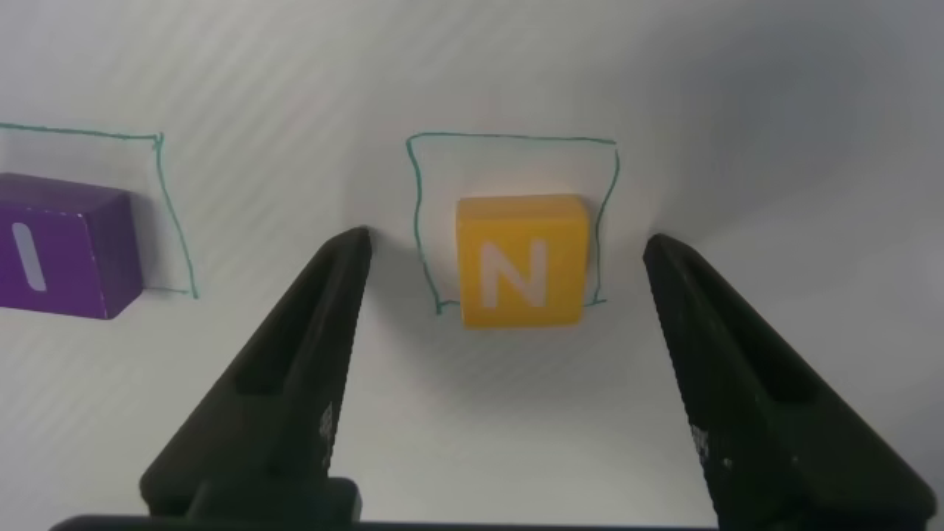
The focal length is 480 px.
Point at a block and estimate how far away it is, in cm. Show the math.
Location: (70, 263)
Endpoints: (71, 183), (71, 314)
Apparent size = 314 - 183 = 131 px
Actual size ~ 3.2 cm
Depth = focal length * actual size / apparent size = 480 * 3.2 / 131 = 11.7 cm
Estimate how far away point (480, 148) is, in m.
0.11
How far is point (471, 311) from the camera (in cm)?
11.9
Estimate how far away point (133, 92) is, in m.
0.11
